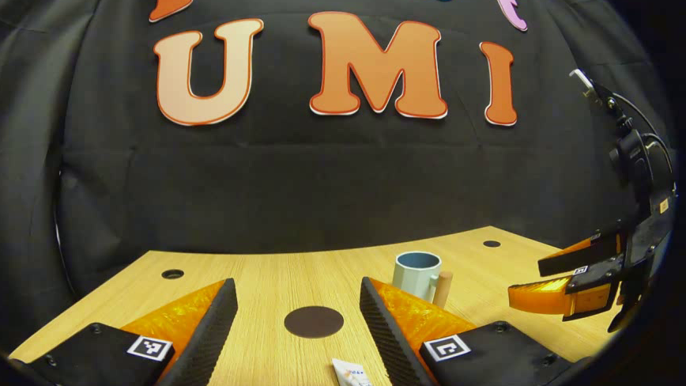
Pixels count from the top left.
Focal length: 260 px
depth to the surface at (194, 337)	0.071 meters
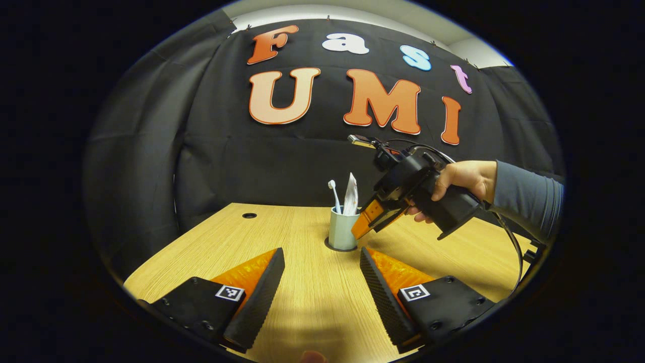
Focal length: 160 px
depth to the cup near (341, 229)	0.383 meters
